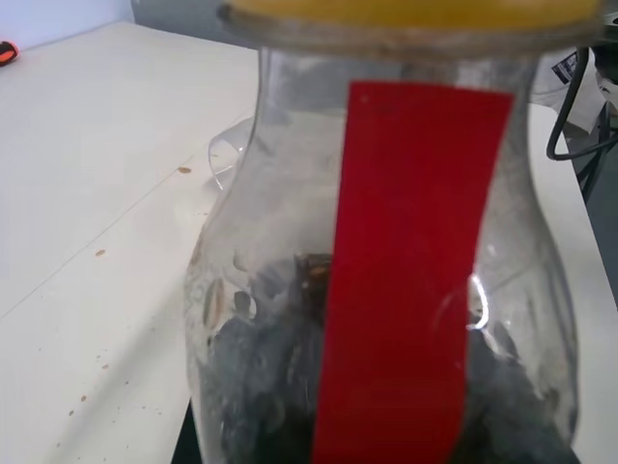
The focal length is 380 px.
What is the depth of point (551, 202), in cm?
37.2
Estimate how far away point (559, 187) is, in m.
0.393
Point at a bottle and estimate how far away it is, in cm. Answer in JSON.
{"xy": [379, 311], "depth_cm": 6.3}
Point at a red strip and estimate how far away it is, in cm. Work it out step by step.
Location: (423, 142)
Edge pixels: (332, 269), (466, 285)
Size in the image = √((466 − 332)² + (285 − 269)²) = 135 px
Actual size ≈ 2.3 cm
Distance from the camera = focal length × actual size / size in the image = 380 × 2.3 / 135 = 6.5 cm
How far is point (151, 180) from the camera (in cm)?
35.1
